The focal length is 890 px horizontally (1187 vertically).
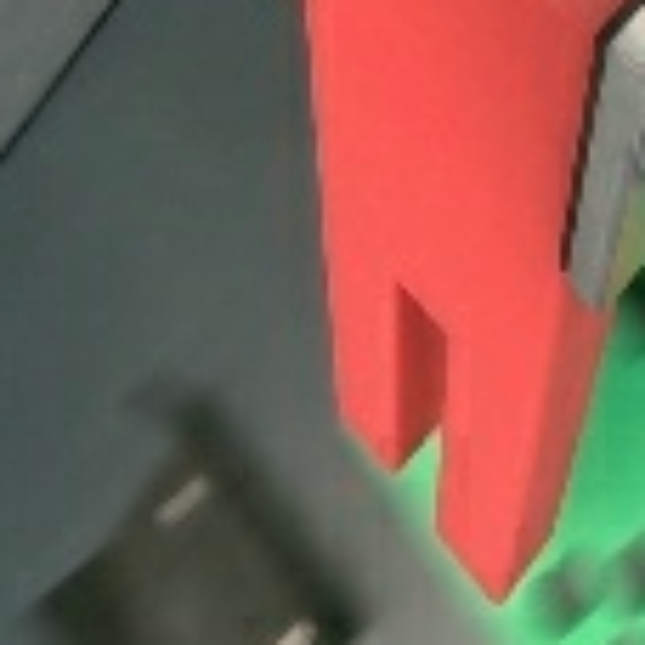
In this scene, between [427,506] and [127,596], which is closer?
[427,506]

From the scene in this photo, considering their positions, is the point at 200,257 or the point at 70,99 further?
the point at 70,99

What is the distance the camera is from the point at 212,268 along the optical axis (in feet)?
1.565

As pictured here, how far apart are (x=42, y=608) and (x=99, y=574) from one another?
30mm

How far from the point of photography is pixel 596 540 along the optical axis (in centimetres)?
35.9

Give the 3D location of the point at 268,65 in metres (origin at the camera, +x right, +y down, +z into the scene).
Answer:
(-0.029, -0.106, 0.484)

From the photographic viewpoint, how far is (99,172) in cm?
50.3

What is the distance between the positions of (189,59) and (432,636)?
0.267 m

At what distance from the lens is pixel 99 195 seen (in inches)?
19.72

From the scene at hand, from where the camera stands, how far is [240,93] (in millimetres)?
486

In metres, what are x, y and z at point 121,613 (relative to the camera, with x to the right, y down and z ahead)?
(-0.098, 0.107, 0.451)

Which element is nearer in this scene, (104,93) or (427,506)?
(427,506)

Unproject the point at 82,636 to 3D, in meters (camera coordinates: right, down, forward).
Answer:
(-0.113, 0.111, 0.438)

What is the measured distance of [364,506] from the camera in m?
0.438

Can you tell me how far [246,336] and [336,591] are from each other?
10.8 centimetres

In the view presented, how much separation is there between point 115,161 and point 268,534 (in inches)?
7.07

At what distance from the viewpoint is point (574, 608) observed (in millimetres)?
380

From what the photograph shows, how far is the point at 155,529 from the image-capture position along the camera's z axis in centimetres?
45.8

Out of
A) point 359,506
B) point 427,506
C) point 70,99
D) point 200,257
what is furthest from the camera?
point 70,99

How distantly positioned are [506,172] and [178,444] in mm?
347

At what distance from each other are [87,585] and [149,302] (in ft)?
0.368

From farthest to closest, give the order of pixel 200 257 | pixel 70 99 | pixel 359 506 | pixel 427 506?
pixel 70 99 > pixel 200 257 > pixel 359 506 > pixel 427 506

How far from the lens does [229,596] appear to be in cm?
44.3
